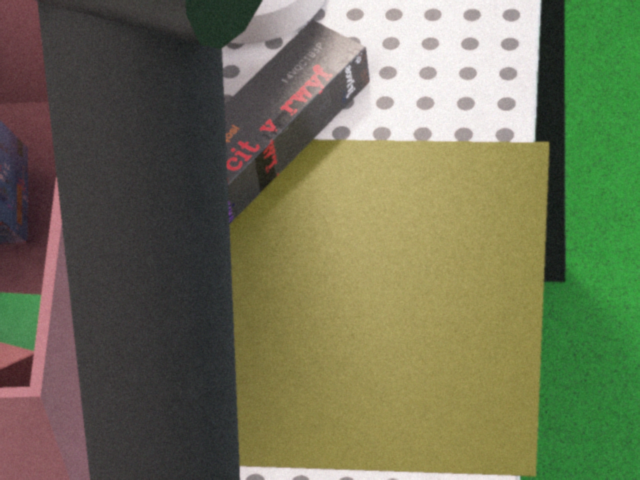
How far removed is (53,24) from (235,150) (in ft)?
2.212

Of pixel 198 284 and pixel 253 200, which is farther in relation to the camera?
pixel 253 200

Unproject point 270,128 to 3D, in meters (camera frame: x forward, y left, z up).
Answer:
(1.401, 0.033, 0.074)

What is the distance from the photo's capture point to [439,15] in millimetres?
1501

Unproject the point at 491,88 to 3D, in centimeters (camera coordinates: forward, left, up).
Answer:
(145.4, -11.8, 10.4)

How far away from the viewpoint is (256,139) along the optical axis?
4.580 ft

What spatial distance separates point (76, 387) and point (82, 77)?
45.2cm

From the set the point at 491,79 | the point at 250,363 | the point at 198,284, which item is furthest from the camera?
the point at 491,79

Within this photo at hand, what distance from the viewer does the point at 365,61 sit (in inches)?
56.98

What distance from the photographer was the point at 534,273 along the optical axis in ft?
4.440

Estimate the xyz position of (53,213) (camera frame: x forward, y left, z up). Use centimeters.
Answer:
(113.6, 14.3, 1.4)

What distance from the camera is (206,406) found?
0.835 m

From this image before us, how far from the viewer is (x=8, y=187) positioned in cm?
132.3

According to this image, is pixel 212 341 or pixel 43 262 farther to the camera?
pixel 43 262

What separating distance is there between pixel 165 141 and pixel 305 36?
0.717 metres

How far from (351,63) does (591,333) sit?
0.824m

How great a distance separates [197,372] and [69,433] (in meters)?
0.327

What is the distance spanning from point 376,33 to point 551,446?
729 mm

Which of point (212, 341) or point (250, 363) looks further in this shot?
point (250, 363)

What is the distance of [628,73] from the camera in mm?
2398

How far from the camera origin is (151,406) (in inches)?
32.42

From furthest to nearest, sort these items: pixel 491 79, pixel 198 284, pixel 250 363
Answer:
pixel 491 79 → pixel 250 363 → pixel 198 284

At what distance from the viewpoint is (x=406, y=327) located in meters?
1.337
